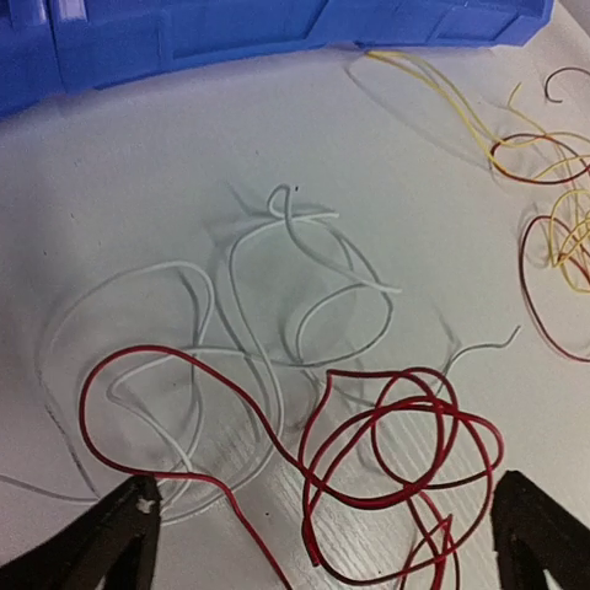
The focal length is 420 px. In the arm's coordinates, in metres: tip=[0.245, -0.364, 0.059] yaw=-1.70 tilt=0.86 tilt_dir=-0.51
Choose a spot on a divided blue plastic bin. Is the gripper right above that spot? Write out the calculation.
Divided blue plastic bin: at (15, 52)
Spot straight below the gripper: (268, 480)
Error right in the image ≈ -0.110 m
Error up in the image ≈ 0.122 m
Image right, in the arm's axes = (cos(yaw), sin(yaw)) = (cos(-1.70), sin(-1.70)) = (-0.129, -0.992)
Image up, in the arm's axes = (-sin(yaw), cos(yaw)) = (0.992, -0.129)
Move = error right × image right + error up × image up = -0.110 × (-0.129, -0.992) + 0.122 × (0.992, -0.129) = (0.135, 0.093) m
Target = tip + move = (0.245, -0.364) + (0.135, 0.093) = (0.380, -0.271) m
Length of the move = √(0.135² + 0.093²) = 0.164 m
Lined up (within 0.02 m)? 0.164 ≥ 0.02, so no
